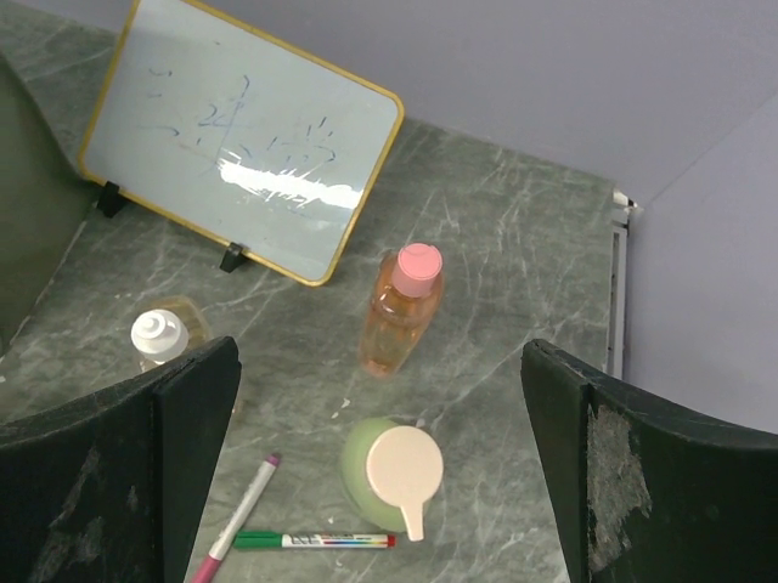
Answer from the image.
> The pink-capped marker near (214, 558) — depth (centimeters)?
I'd estimate 40.1 cm.
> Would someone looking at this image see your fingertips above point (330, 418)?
Yes.
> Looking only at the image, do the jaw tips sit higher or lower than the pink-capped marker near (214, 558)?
The jaw tips are higher in the image.
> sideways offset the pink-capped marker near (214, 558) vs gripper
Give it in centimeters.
Maybe 15.2 cm left.
